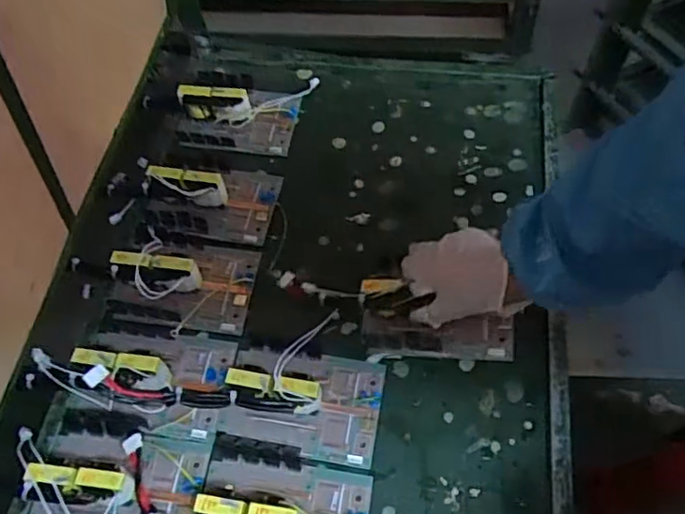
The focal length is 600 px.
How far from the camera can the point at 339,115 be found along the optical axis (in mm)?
853

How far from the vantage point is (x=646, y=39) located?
2.898 feet

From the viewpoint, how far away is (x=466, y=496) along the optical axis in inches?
23.28

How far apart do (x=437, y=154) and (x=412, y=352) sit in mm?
294

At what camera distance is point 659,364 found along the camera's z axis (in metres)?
0.973

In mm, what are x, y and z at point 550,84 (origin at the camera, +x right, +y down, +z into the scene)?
(297, -246, 856)

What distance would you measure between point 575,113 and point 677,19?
0.684 feet

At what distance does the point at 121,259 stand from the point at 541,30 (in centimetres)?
93.8

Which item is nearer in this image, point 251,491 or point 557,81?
point 251,491

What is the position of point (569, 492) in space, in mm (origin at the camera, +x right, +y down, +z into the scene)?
(221, 231, 585)

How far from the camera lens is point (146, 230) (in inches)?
29.35

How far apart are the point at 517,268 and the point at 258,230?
1.211ft

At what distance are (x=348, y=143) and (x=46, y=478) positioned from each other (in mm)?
533

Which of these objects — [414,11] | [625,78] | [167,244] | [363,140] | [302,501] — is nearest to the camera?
[302,501]

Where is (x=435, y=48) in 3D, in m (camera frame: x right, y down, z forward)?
(0.192, -0.430, 1.232)

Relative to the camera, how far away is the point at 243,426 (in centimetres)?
63.0

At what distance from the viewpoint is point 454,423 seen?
0.627m

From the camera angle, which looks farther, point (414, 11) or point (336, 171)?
point (414, 11)

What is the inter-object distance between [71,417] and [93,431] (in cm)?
3.1

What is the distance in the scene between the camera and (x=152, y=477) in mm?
608

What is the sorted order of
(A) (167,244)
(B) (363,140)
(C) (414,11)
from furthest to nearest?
1. (C) (414,11)
2. (B) (363,140)
3. (A) (167,244)

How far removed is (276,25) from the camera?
4.187ft

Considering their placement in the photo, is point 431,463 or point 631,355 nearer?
point 431,463
